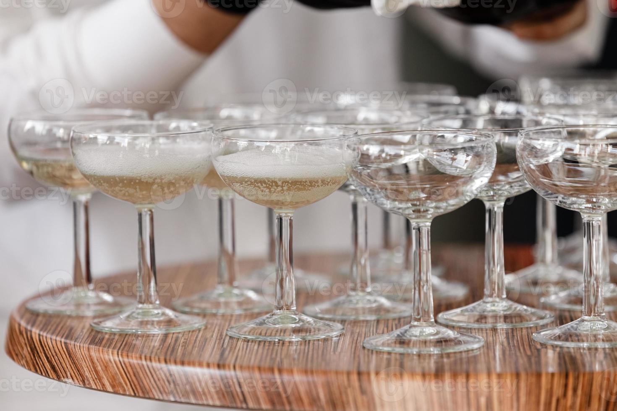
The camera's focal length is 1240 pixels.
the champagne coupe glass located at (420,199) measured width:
8 cm.
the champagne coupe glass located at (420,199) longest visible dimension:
14 cm.
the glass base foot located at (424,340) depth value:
80 cm.
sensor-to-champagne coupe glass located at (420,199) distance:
79 cm.
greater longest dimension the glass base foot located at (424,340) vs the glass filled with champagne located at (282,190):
The glass filled with champagne.
